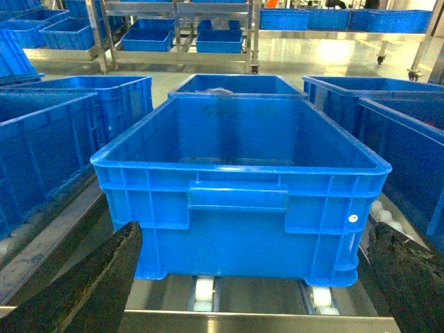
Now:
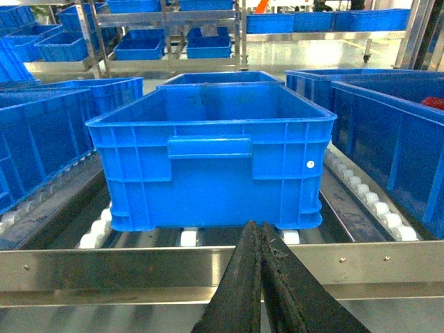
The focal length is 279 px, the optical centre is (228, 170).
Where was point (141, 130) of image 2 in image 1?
[156, 172]
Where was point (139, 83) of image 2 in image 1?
[148, 83]
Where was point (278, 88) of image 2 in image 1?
[303, 104]
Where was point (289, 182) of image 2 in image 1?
[326, 236]
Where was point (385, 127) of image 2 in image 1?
[427, 164]
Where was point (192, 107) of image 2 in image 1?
[206, 118]
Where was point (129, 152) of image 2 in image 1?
[141, 194]
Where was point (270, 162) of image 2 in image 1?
[307, 215]
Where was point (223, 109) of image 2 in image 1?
[239, 122]
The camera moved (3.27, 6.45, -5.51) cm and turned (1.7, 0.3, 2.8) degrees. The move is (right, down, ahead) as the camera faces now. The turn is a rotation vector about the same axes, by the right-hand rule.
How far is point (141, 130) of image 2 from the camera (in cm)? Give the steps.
Match in image 1: (156, 172)
Lens distortion: small
With the camera's turn undone = (156, 172) rotated by (-1.7, -0.3, -2.8) degrees = (155, 184)
Parallax in y = 184 − 130 = 54 px
Pixels from centre = 184 − 170 = 14 px
Depth = (focal length × move down − pixels from centre × move ahead) / parallax = (279 × 6.45 − 14 × (-5.51)) / 54 = (1799.55 − (-77.14)) / 54 = 1876.69 / 54 = 34.8 cm
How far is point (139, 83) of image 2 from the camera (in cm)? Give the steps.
Match in image 1: (148, 83)
Lens distortion: small
With the camera's turn undone = (148, 83) rotated by (-1.7, -0.3, -2.8) degrees = (143, 96)
Parallax in y = 96 − 83 = 13 px
Pixels from centre = 96 − 170 = -74 px
Depth = (focal length × move down − pixels from centre × move ahead) / parallax = (279 × 6.45 − (-74) × (-5.51)) / 13 = (1799.55 − 407.74) / 13 = 1391.81 / 13 = 107.1 cm
